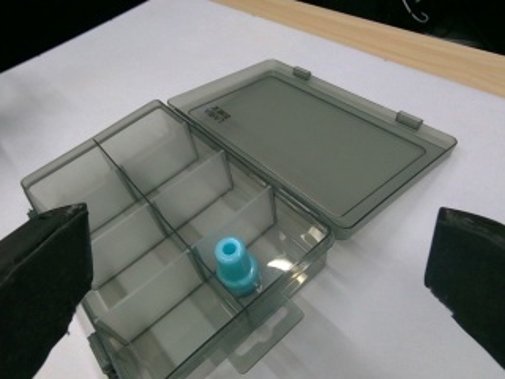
Q1. With x increasing to the right across the image, is the x-coordinate of the lid at (341, 150) less than that of the light blue bead at (237, 262)? Format: JSON
A1. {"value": "no"}

Q2. Hooking the lid at (341, 150) and towing it rightward across the picture would take it which way, away from the centre or toward the centre? Format: JSON
A2. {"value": "away from the centre"}

Q3. If objects in the photo were listed from top to bottom, which of the light blue bead at (237, 262) or the lid at (341, 150) would come later? Format: JSON
A3. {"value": "the light blue bead"}

